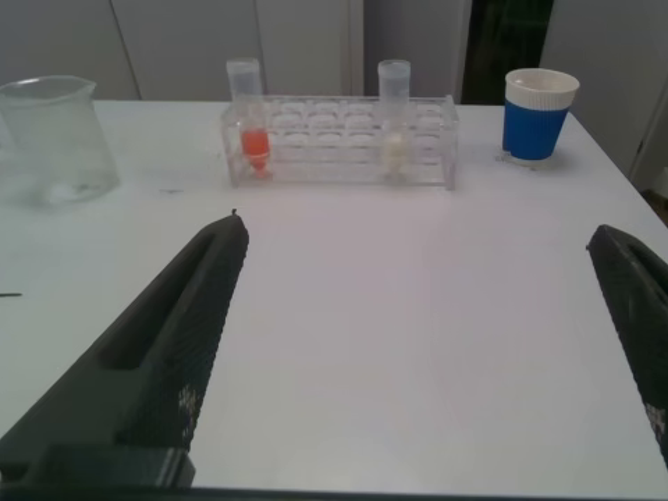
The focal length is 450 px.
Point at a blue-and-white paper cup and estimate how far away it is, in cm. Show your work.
Location: (540, 89)
Endpoints: (538, 158), (542, 68)
Span in pixels = √((542 − 538)² + (158 − 68)²) = 90 px
Real span ≈ 10.3 cm
Depth = focal length × real span ÷ span in pixels = 450 × 10.3 ÷ 90 = 51.5 cm
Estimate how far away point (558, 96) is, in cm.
46.7
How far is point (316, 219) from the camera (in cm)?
43.6
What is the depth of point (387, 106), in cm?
45.9
